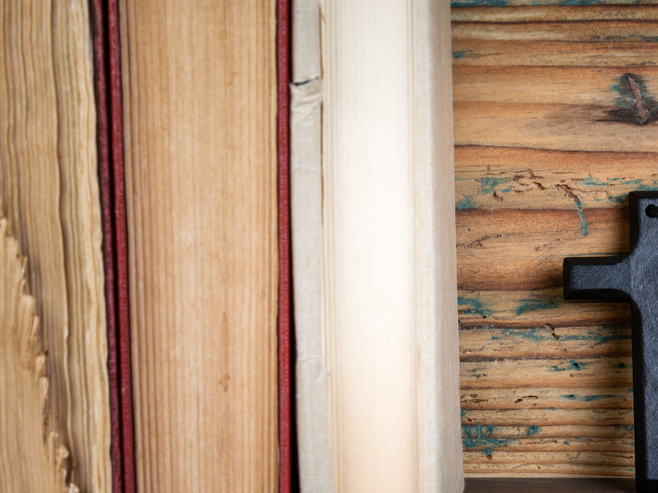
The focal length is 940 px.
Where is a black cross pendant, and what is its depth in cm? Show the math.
Location: (652, 322)
Edge pixels: (647, 192), (657, 489)
Size in pixels = sqrt((657 - 647)**2 + (489 - 192)**2) = 297 px
Real size ~ 7.4 cm
Distance = focal length * real size / size in pixels = 940 * 7.4 / 297 = 23.4 cm
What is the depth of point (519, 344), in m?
0.254
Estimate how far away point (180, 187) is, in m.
0.182
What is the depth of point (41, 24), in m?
0.180
